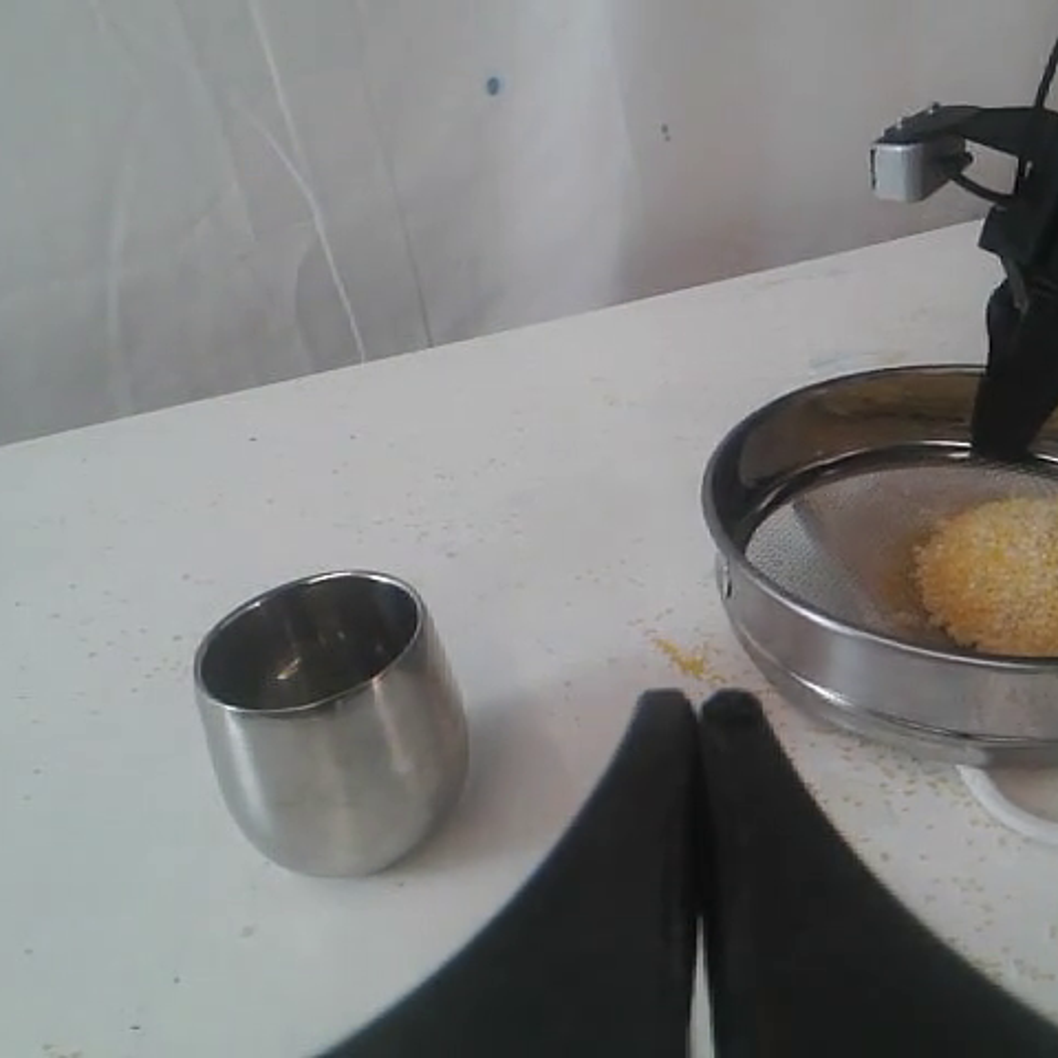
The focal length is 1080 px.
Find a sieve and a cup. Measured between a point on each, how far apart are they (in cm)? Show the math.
Sieve: at (973, 671), depth: about 33.7 cm
Cup: at (329, 717), depth: about 30.6 cm
Offset in the image plane: about 18.9 cm
Depth offset = 33.7 - 30.6 = 3.1 cm
Total distance = sqrt(offset in the image plane^2 + depth offset^2) = sqrt(18.9^2 + 3.1^2) = 19.2 cm
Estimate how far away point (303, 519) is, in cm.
53.8
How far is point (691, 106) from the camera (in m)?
0.771
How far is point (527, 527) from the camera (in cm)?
51.2
